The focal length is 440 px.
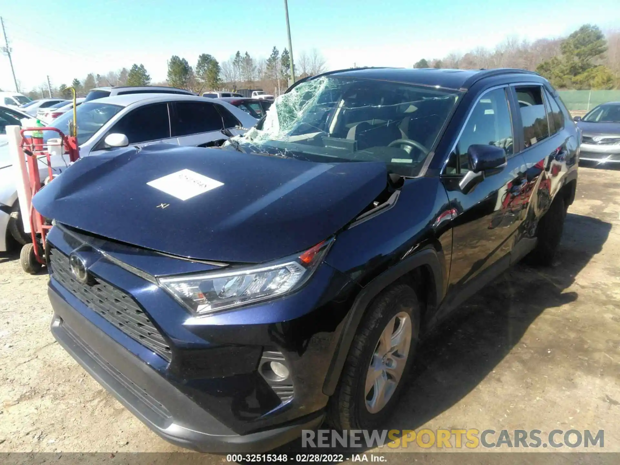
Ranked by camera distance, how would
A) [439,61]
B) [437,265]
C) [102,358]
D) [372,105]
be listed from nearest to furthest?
1. [102,358]
2. [437,265]
3. [372,105]
4. [439,61]

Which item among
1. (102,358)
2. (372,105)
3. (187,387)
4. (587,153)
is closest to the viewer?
(187,387)

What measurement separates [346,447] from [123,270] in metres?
1.39

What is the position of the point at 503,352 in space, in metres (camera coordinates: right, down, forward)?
(1.38, 0.86, 3.13)

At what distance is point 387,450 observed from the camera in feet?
7.33

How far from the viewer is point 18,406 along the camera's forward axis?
2.48 m

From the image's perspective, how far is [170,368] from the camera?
1.64 m

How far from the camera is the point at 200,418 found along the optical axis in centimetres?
165

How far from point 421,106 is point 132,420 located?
2499 millimetres

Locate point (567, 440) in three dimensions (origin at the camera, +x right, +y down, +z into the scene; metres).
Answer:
(1.38, 1.12, 2.36)

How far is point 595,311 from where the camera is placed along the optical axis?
376 centimetres

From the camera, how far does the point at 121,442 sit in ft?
7.37

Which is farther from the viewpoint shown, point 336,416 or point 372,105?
point 372,105

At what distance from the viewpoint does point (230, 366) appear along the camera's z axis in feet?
5.31

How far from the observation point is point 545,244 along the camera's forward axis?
437 centimetres

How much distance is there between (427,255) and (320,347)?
32.4 inches

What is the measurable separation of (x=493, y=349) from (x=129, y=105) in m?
4.93

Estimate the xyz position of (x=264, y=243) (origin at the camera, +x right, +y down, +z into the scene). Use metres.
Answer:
(-0.17, 0.04, 1.66)

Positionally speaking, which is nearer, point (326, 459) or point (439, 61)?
point (326, 459)

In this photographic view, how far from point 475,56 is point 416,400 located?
60957mm

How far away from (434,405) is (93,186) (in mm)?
2227

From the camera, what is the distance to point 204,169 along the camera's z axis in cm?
227
